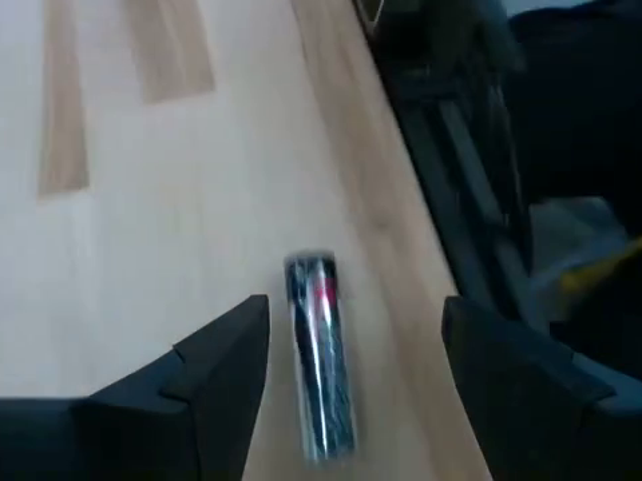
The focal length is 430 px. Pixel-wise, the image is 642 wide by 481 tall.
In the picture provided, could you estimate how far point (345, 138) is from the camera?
0.141m

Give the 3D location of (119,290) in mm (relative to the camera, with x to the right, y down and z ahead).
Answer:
(-57, 14, 121)

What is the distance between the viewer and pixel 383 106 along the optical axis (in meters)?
0.146

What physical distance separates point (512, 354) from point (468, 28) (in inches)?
3.30

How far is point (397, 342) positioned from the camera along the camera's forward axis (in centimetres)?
12.1

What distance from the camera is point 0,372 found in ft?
0.370

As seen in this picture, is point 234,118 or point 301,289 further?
point 234,118

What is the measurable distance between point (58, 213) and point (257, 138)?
0.210ft

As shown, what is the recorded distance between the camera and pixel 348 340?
120mm

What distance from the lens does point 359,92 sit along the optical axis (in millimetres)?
147

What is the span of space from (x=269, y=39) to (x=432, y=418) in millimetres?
133

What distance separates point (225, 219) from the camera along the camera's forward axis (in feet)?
0.426

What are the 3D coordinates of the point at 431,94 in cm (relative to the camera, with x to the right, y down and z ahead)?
(3.6, -4.7, 14.0)

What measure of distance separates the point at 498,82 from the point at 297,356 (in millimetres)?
88

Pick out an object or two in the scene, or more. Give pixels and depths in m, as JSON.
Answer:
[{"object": "single battery", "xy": [321, 354], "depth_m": 0.112}]

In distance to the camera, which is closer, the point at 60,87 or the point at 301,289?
the point at 301,289

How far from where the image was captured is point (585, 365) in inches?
2.78
